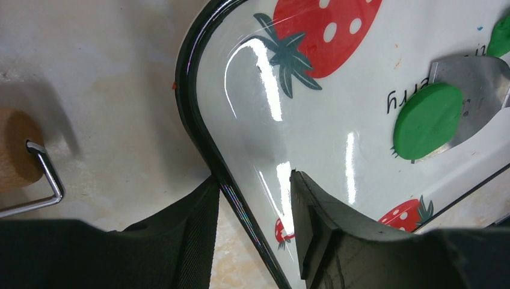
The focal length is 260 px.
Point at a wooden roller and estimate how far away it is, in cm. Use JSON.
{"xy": [20, 167], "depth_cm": 8.1}
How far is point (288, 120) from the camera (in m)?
0.15
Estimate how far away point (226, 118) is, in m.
0.13
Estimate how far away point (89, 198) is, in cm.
12.2
